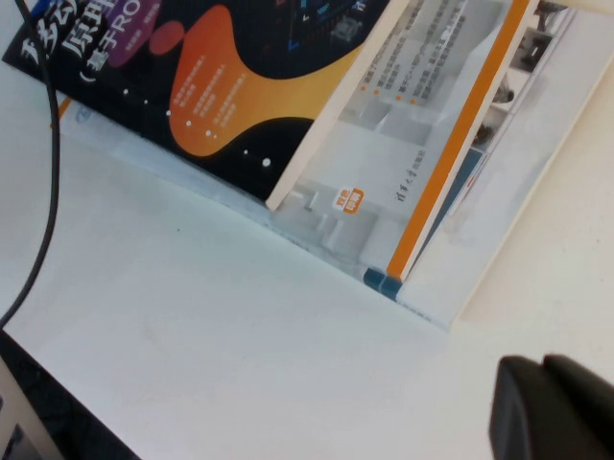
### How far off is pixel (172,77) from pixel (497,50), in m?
0.186 m

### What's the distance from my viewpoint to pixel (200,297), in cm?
37.2 cm

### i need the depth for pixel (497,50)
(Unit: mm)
314 mm

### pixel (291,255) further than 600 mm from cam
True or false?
false

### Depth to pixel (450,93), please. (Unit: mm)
314 mm

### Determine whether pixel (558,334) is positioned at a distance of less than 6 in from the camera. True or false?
false

